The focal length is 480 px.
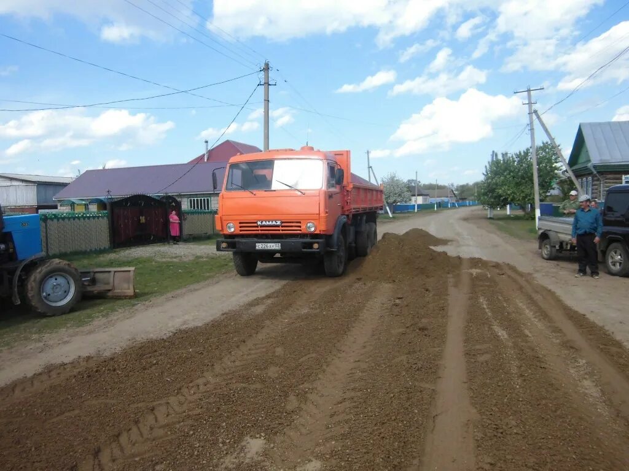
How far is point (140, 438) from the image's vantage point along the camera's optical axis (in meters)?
3.49

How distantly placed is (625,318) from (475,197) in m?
42.9

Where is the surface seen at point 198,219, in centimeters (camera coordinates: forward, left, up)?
(2550, 618, 83)

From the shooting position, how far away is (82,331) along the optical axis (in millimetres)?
6609

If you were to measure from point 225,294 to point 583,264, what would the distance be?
25.6ft

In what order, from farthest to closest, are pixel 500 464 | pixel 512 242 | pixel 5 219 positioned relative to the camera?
pixel 512 242 → pixel 5 219 → pixel 500 464

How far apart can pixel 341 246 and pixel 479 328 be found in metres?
5.06

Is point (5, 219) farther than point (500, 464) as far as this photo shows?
Yes

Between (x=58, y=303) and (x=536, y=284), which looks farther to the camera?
(x=536, y=284)

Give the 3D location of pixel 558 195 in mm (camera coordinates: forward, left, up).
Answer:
(50500, -25626, 4233)

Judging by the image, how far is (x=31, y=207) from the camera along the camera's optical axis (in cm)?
4481

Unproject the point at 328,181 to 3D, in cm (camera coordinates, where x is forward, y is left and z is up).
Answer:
(1023, -31, 115)

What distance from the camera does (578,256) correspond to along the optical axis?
35.0 feet

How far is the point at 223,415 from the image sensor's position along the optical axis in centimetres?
380

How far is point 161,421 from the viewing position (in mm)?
3740

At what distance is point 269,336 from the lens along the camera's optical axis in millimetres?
5961

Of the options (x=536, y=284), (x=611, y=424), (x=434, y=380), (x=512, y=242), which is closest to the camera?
(x=611, y=424)

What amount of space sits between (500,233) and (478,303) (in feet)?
62.6

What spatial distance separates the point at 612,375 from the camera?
4594 mm

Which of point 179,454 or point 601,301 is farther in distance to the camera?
point 601,301

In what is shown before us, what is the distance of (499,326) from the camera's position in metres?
6.28

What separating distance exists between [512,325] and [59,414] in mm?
5275

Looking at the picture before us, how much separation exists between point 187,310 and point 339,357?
11.5 ft
